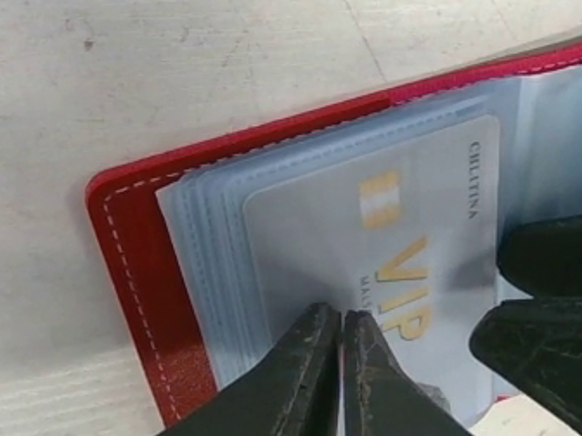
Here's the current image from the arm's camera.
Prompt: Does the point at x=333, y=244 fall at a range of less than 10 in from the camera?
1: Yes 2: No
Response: 1: Yes

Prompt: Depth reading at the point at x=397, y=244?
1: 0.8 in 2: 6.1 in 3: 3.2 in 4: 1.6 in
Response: 2: 6.1 in

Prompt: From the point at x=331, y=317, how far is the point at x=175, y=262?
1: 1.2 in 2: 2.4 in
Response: 1: 1.2 in

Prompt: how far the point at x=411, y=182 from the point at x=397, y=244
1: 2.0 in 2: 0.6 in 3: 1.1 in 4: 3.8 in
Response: 2: 0.6 in

